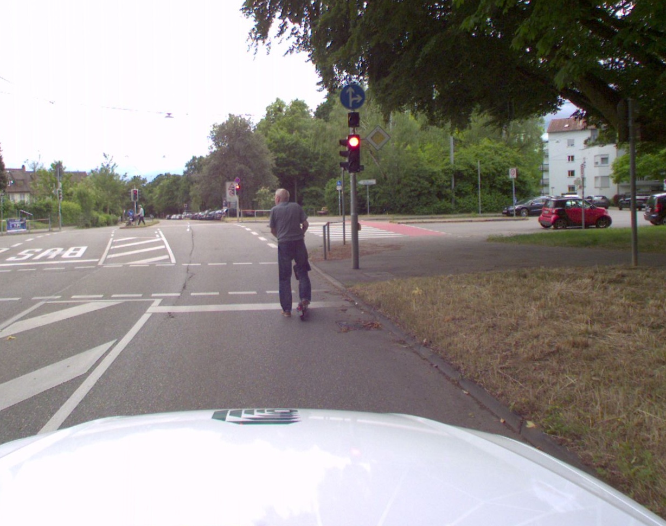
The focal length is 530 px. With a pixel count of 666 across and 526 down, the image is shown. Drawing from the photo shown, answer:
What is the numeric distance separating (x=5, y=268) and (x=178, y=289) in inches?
275

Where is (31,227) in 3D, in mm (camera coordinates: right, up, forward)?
(-24216, 2671, 38779)

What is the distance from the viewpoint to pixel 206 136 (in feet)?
171

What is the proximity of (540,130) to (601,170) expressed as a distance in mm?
25409

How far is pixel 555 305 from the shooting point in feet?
21.3

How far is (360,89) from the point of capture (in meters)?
12.1

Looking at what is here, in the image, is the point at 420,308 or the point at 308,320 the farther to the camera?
the point at 308,320

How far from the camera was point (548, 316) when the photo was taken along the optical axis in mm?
6011

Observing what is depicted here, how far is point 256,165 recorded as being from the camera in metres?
50.5

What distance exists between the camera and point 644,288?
760 centimetres

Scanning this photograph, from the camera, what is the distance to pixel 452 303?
22.9ft

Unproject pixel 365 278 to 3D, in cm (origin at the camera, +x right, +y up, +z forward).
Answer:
(54, -29, 1076)

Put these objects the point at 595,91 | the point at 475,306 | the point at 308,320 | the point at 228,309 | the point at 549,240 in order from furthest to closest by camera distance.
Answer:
the point at 549,240 → the point at 595,91 → the point at 228,309 → the point at 308,320 → the point at 475,306

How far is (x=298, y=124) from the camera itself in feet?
230

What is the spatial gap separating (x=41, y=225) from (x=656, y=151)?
136 feet

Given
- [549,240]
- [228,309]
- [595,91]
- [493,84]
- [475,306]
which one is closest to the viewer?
[475,306]

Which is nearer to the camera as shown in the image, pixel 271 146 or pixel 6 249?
pixel 6 249

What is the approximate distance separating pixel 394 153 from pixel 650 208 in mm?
19421

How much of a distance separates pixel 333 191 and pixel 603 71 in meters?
33.4

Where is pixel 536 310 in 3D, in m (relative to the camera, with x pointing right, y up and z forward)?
(2.13, -0.48, 6.25)

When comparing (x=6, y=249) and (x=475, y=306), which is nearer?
(x=475, y=306)

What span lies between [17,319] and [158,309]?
78.8 inches

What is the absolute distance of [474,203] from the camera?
147 feet
